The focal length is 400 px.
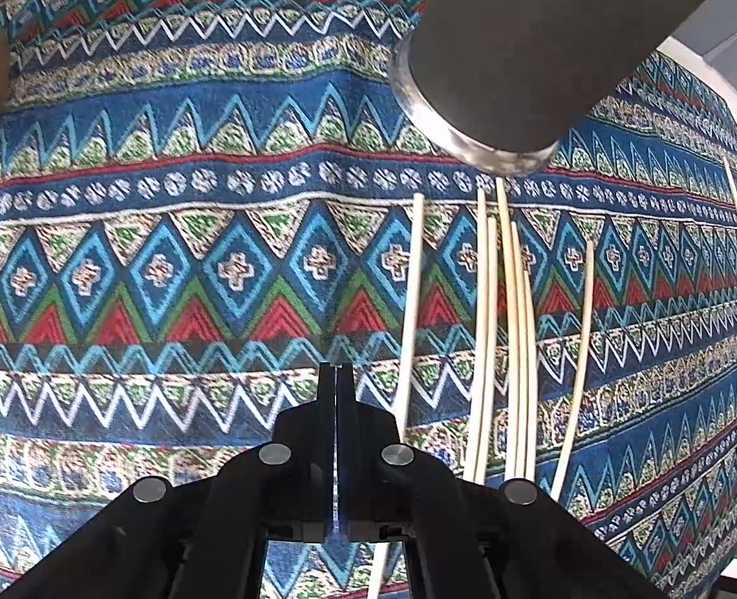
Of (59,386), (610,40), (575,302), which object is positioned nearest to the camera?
(610,40)

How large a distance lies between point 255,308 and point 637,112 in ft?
1.28

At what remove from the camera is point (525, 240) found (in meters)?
0.22

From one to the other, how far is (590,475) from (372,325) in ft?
0.60

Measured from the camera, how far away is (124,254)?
6.38 inches

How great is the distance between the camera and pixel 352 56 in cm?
20.8

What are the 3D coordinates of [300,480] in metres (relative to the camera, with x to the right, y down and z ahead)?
(-0.013, 0.037, 0.074)

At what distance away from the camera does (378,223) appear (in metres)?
0.20

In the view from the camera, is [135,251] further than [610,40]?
Yes

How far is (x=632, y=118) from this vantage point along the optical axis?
0.949 feet

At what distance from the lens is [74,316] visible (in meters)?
0.15

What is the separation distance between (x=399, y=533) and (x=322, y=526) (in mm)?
15

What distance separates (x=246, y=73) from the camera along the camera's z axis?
0.19 m

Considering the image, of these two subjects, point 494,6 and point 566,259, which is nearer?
point 494,6

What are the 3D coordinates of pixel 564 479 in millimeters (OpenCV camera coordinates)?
(124, 113, 211)

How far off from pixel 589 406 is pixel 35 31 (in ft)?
1.49

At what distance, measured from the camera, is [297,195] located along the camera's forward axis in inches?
7.38

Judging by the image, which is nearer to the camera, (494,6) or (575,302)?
(494,6)

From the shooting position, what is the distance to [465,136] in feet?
0.66

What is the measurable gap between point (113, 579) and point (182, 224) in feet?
0.53

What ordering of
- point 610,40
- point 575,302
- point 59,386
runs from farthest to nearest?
point 575,302
point 59,386
point 610,40

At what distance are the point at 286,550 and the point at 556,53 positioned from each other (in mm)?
252

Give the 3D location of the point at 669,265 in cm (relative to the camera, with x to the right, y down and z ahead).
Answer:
(26.1, -2.4, 27.1)
